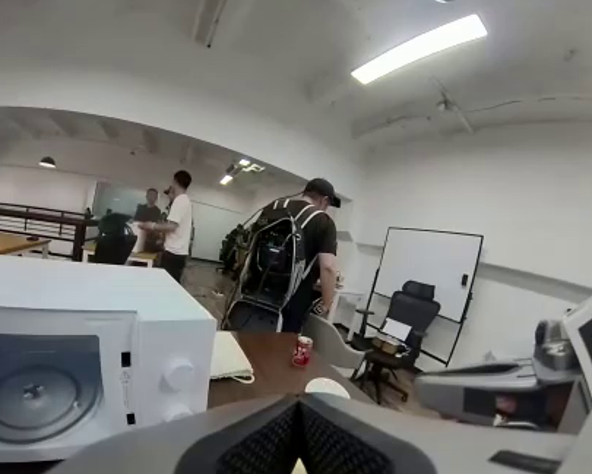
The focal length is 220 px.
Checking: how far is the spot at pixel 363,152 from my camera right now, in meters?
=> Looks like 3.447 meters.
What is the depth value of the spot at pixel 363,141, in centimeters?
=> That's 341.1 centimeters.
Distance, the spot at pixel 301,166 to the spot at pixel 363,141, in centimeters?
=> It comes to 127.0 centimeters.
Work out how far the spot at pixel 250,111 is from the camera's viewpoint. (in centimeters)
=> 243.7 centimeters.
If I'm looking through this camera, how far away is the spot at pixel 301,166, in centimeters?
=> About 285.6 centimeters.
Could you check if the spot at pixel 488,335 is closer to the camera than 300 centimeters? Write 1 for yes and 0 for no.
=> 1
